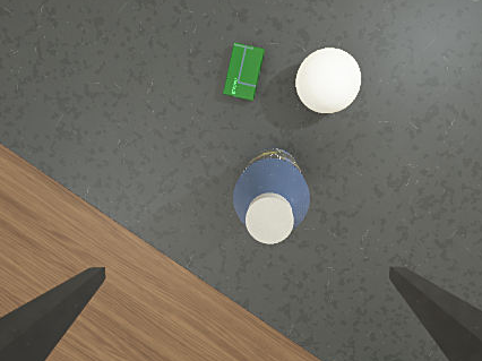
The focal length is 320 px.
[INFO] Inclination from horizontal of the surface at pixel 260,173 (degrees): 65
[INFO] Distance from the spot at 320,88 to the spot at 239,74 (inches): 4
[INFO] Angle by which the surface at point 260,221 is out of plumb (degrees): 90
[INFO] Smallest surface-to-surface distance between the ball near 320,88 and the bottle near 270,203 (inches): 2
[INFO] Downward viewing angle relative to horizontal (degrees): 78
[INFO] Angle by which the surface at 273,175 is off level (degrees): 65
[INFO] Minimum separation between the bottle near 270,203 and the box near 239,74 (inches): 2
